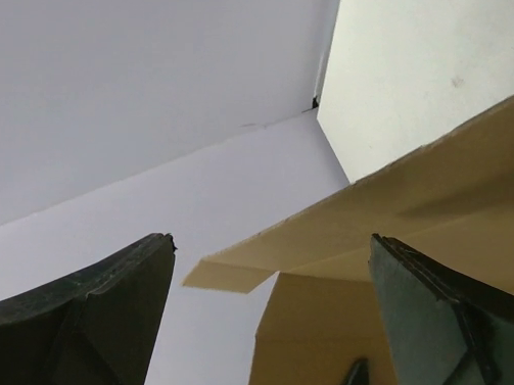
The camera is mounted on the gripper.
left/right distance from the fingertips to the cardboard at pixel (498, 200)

Should be 3.3 inches right.

